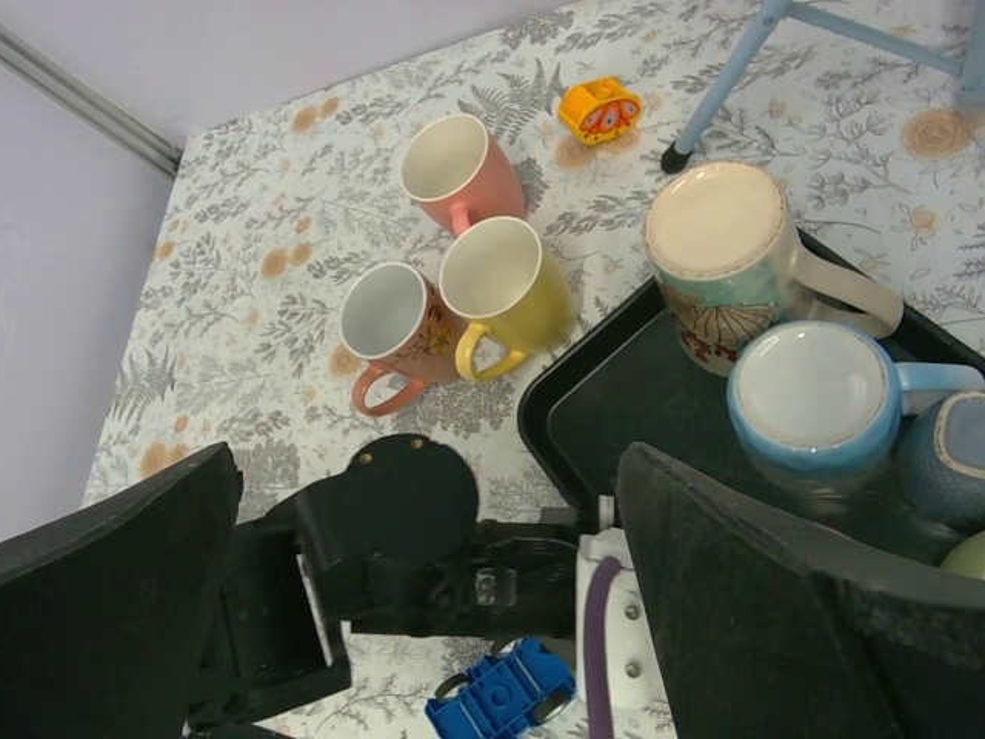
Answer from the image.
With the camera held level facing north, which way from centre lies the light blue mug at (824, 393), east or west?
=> east
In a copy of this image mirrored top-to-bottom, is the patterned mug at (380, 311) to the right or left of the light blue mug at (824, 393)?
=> left
